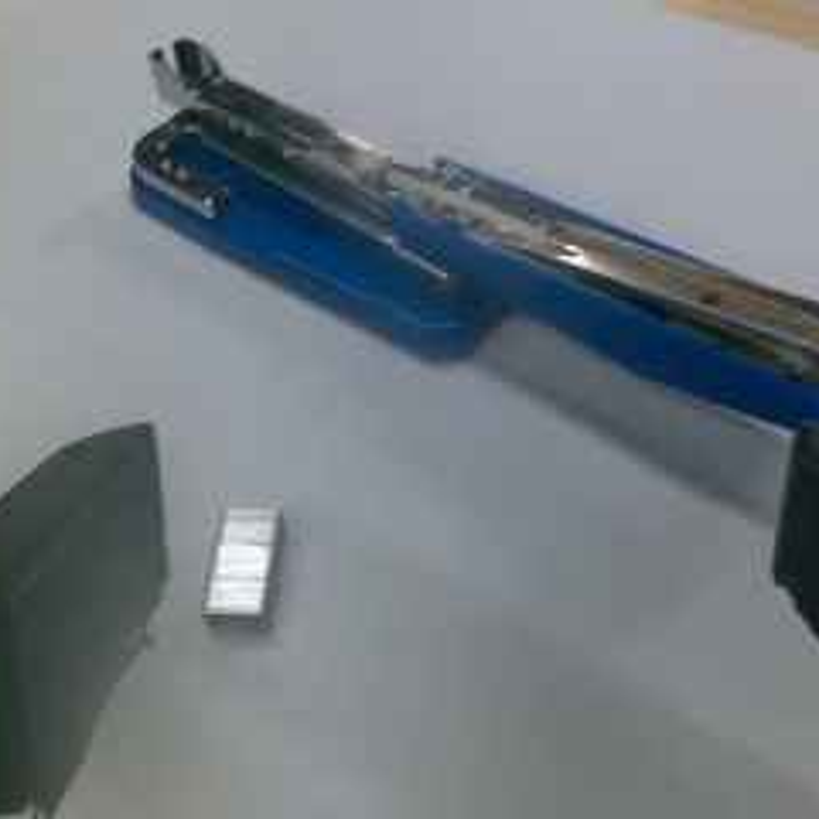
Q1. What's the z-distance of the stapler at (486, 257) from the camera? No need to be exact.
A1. 17 cm

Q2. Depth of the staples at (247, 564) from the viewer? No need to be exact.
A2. 15 cm

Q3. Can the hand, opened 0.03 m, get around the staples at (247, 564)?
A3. yes

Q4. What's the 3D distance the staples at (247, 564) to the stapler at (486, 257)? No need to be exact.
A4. 9 cm

